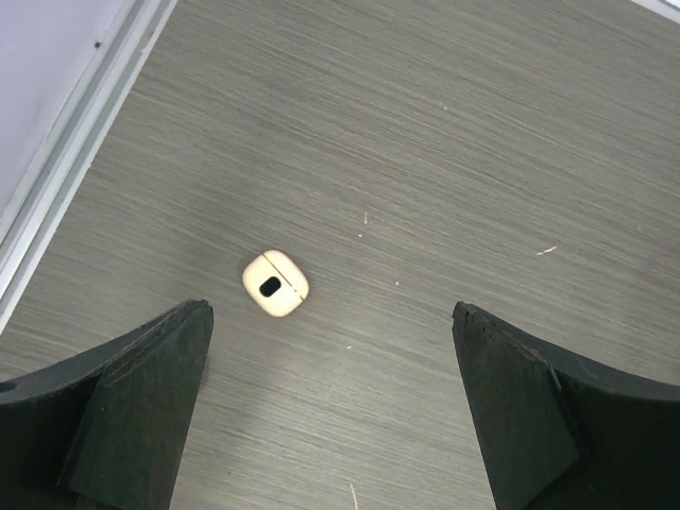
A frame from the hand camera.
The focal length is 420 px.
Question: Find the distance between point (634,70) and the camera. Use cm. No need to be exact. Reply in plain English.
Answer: The z-distance from the camera to point (634,70) is 46 cm.

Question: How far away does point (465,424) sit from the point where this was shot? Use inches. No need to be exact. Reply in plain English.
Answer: In camera coordinates, point (465,424) has a depth of 15 in.

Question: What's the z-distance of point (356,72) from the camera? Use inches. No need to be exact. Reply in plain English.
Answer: The distance between the lens and point (356,72) is 16 in.

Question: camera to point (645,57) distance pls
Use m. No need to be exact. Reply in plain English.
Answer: The estimated depth of point (645,57) from the camera is 0.47 m.

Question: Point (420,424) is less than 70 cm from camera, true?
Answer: yes

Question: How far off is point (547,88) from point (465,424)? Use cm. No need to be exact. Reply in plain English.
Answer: Straight-line distance, point (465,424) to point (547,88): 36 cm.

